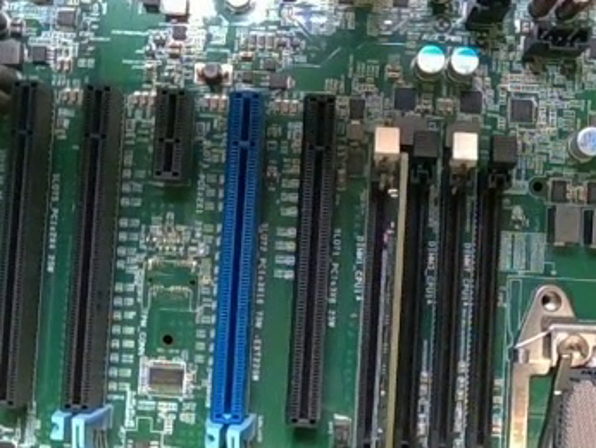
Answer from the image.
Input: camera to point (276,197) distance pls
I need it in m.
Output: Roughly 0.194 metres.
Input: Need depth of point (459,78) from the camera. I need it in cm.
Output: Roughly 19.0 centimetres.
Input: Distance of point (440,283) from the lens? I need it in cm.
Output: Roughly 18.9 centimetres.
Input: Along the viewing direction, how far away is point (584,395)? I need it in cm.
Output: Roughly 18.5 centimetres.
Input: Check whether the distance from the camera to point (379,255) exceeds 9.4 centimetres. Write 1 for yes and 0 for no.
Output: 1
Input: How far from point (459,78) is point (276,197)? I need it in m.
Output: Roughly 0.062 metres.
